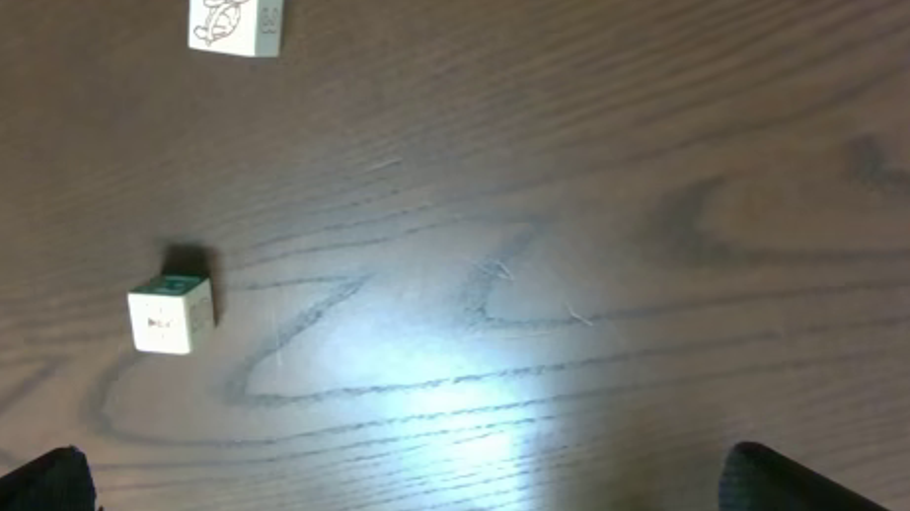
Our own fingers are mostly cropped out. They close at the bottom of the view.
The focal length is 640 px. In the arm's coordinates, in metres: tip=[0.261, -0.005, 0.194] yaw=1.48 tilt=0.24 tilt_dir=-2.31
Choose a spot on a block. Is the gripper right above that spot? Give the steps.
Block: at (233, 2)
Spot straight below the gripper: (485, 209)
Offset right in the image ≈ -0.101 m
Offset up in the image ≈ 0.086 m
Image right, in the arm's axes = (cos(yaw), sin(yaw)) = (cos(1.48), sin(1.48)) = (0.091, 0.996)
Image up, in the arm's axes = (-sin(yaw), cos(yaw)) = (-0.996, 0.091)
Move = offset right × image right + offset up × image up = -0.101 × (0.091, 0.996) + 0.086 × (-0.996, 0.091) = (-0.095, -0.093) m
New position = tip + move = (0.261, -0.005) + (-0.095, -0.093) = (0.166, -0.098) m
Distance to move = √((-0.095)² + (-0.093)²) = 0.133 m
Lined up (within 0.02 m)? 0.133 ≥ 0.02, so no
